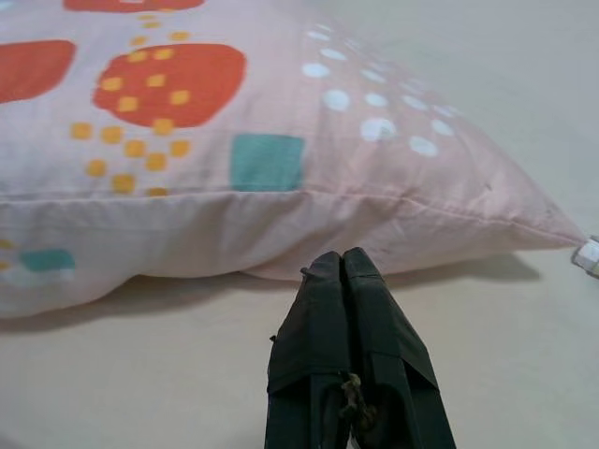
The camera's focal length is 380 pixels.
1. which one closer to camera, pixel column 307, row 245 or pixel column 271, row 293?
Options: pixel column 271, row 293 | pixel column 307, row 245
pixel column 307, row 245
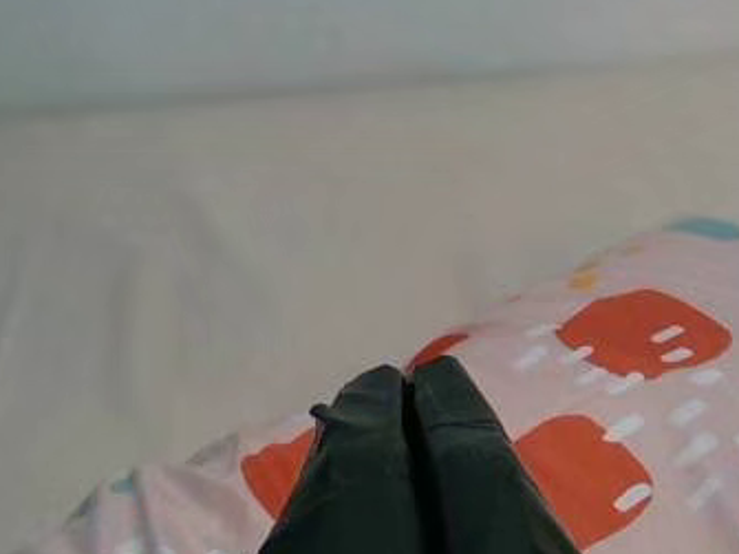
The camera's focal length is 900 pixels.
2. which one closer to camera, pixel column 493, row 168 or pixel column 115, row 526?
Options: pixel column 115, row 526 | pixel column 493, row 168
pixel column 115, row 526
